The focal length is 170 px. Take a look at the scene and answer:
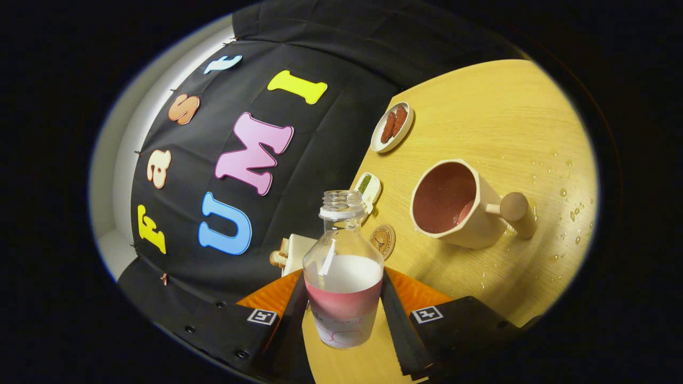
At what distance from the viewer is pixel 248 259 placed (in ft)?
2.272

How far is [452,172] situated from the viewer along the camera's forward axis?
0.146m

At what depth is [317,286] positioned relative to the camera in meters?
0.098

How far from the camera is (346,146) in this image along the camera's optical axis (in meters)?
0.743

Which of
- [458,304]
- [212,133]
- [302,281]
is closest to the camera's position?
[458,304]

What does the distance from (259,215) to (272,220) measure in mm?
67

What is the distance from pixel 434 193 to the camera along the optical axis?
0.547ft

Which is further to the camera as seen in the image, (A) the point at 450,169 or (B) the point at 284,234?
(B) the point at 284,234

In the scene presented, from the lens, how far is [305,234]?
0.746 m

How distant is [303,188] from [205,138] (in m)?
0.574

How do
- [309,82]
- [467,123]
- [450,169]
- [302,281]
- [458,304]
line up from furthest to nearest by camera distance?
[309,82], [467,123], [450,169], [302,281], [458,304]

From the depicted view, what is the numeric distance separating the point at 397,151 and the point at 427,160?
141 mm

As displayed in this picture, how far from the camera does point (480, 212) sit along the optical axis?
103mm

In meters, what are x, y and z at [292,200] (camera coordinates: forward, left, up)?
(0.715, 0.228, -0.007)

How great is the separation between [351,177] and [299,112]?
0.416 m

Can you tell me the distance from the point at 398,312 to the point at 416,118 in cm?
53.7

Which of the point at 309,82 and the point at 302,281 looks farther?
the point at 309,82

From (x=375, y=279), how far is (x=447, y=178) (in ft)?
0.425

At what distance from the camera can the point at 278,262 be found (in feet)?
1.463

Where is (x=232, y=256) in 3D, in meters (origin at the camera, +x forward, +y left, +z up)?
(0.670, 0.547, -0.317)

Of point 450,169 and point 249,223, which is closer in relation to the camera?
point 450,169

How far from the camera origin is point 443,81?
1.180 ft

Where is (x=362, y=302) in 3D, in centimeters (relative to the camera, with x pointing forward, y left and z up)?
(9.7, -1.0, -7.9)
